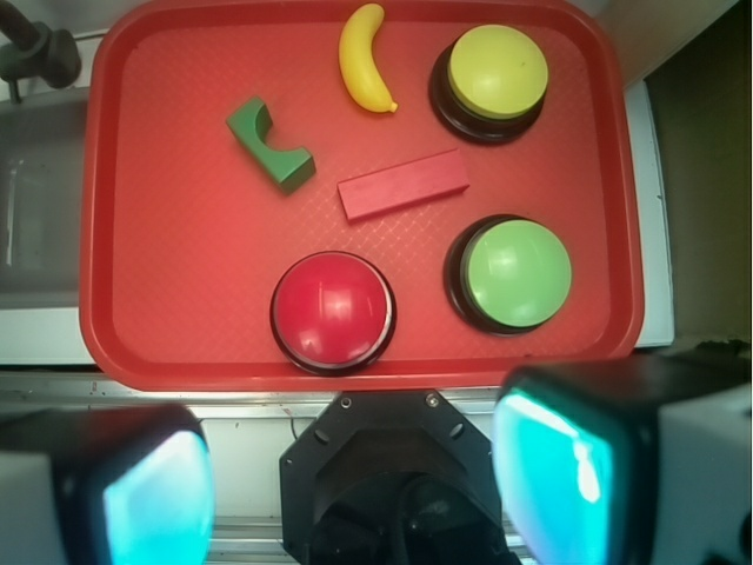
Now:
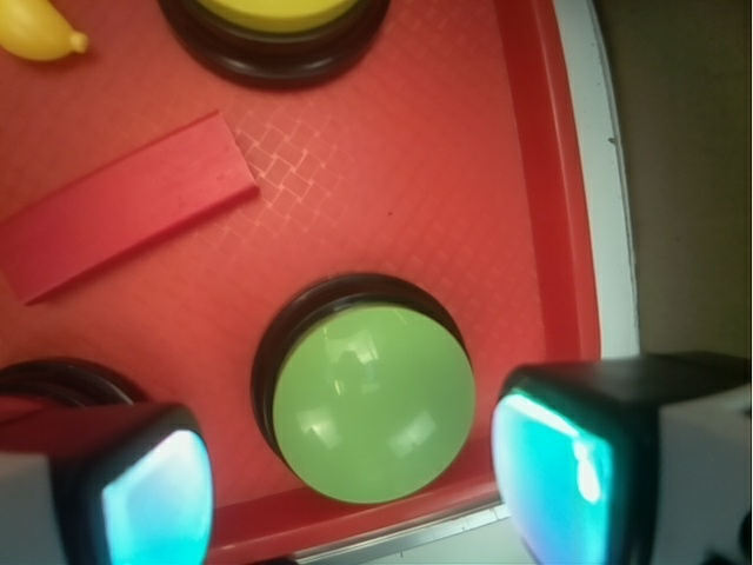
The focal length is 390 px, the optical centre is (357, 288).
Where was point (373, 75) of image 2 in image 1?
[527, 144]
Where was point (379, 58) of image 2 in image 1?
[531, 136]
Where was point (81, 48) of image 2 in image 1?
[394, 110]
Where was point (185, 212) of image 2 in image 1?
[434, 191]
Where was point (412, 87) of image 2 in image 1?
[547, 152]
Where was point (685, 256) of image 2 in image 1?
[700, 263]
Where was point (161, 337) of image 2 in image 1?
[401, 253]
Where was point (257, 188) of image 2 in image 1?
[467, 188]
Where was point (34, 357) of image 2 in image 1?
[335, 250]
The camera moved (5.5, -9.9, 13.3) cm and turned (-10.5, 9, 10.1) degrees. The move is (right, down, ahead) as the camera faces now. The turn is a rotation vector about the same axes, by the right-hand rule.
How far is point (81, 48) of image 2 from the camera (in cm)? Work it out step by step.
In image 1: (394, 110)
Lens distortion: too large to triangulate
Depth ≈ 12.5 cm
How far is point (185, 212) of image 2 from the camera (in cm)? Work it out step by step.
In image 1: (434, 191)
Lens distortion: small
Without the rotation = (434, 191) rotated by (10.5, -9, -10.1) degrees = (349, 105)
Shift in x = 349 - 185 = 164 px
Pixels from centre = 349 - 357 = -8 px
Depth = (focal length * move right - pixels from centre * move ahead) / shift = (390 * 5.5 - (-8) * 13.3) / 164 = (2145 - (-106.4)) / 164 = 2251.4 / 164 = 13.7 cm
